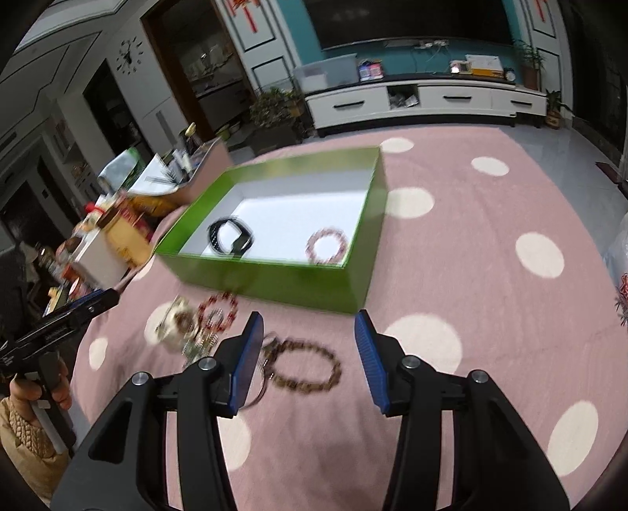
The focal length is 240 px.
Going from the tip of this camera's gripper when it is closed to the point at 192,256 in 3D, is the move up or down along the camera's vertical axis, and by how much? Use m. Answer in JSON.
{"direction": "up", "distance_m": 0.035}

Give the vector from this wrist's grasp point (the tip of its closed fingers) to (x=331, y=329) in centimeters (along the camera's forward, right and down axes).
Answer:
(8.8, 1.9, 3.2)

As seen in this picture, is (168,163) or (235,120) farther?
(235,120)

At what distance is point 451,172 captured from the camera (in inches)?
12.68

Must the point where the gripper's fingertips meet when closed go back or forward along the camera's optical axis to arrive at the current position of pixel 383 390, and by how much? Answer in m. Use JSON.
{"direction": "back", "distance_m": 0.063}

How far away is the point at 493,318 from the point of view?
0.543ft

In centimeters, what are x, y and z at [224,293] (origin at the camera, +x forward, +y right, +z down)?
(29.1, -11.0, 4.8)

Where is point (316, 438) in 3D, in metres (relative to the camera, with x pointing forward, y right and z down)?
(0.150, 0.005, 0.144)

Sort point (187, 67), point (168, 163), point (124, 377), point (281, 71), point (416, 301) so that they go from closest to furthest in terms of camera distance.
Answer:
1. point (416, 301)
2. point (124, 377)
3. point (168, 163)
4. point (281, 71)
5. point (187, 67)

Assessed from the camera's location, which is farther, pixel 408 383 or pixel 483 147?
pixel 483 147

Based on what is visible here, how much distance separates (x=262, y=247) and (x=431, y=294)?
0.737ft

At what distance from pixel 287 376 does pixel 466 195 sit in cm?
31.4

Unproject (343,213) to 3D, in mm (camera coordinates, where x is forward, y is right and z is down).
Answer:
(325, 45, -57)

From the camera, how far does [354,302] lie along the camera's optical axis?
199 mm

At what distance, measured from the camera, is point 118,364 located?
0.256 metres

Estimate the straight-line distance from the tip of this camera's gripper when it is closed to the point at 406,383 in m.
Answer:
0.069

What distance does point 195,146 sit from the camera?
0.552 metres

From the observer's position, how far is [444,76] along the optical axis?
1.162 m

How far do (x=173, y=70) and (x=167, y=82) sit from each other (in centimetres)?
15.5

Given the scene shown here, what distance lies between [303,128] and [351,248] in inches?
77.45

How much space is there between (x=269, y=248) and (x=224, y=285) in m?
0.083

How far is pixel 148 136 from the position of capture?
2309 millimetres

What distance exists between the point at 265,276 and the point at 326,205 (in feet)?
0.582

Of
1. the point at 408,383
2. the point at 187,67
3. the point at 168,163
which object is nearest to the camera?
the point at 408,383

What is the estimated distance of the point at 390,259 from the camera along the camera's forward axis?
0.821 ft

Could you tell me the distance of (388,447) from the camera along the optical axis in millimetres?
130

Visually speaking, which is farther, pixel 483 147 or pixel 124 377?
pixel 483 147
